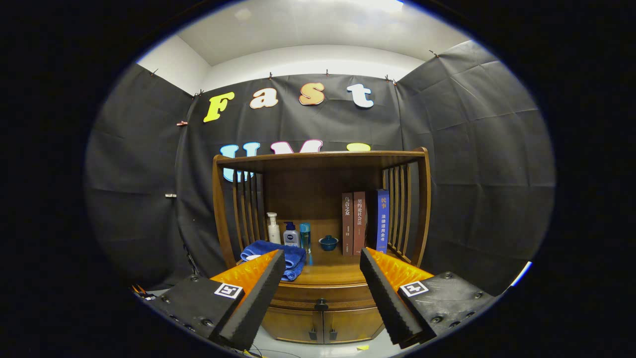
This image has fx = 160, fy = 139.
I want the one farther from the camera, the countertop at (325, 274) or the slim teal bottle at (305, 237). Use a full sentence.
Comparing how far the countertop at (325, 274) and the slim teal bottle at (305, 237) are from the camera, the farther is the slim teal bottle.
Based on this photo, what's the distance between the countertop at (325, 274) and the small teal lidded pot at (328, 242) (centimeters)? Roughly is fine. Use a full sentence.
A string stretched from the countertop at (325, 274) to the small teal lidded pot at (328, 242) would measure 17 centimeters.
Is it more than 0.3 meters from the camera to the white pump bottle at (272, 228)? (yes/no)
Yes
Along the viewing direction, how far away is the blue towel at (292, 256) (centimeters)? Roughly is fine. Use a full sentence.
The distance from the camera to the blue towel at (292, 256) is 43 centimeters.
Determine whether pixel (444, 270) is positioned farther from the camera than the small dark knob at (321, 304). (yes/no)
Yes
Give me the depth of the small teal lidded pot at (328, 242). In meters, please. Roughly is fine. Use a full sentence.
Looking through the camera, the small teal lidded pot at (328, 242) is about 0.58 meters away.
